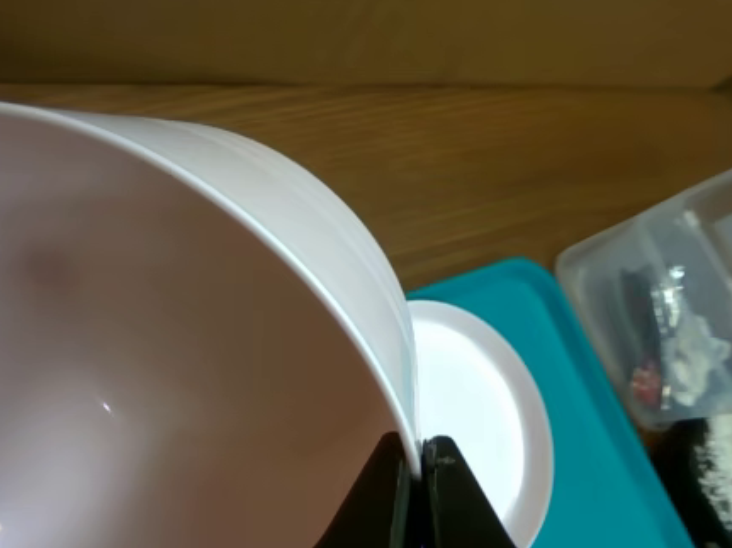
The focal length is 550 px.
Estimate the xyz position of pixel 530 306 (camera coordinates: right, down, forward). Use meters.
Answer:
(0.146, 0.028, 0.475)

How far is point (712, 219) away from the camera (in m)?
0.65

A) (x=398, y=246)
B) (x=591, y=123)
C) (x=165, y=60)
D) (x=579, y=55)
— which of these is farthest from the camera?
(x=591, y=123)

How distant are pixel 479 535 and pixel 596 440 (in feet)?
1.46

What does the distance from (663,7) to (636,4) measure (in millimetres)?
55

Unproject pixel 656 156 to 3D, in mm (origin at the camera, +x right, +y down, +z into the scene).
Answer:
(389, -157, 701)

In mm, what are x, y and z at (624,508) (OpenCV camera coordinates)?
(212, 193, 436)

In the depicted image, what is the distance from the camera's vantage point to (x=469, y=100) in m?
0.56

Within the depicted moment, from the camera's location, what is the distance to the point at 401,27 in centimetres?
42.3

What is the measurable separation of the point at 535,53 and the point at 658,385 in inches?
13.56

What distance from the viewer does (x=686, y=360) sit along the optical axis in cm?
49.4

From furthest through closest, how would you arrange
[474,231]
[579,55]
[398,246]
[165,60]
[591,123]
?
[591,123], [579,55], [474,231], [398,246], [165,60]

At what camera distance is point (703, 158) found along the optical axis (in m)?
0.77

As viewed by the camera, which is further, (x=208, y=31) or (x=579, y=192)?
(x=579, y=192)

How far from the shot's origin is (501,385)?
1.372 feet

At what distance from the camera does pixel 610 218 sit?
1.945ft

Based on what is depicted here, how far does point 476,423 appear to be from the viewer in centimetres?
39.7

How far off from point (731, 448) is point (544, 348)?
0.831 ft

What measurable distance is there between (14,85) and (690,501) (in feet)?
1.90

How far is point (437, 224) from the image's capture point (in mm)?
467

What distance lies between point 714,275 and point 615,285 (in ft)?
0.78

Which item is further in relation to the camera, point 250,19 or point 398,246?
point 398,246

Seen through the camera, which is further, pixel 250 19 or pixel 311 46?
pixel 311 46
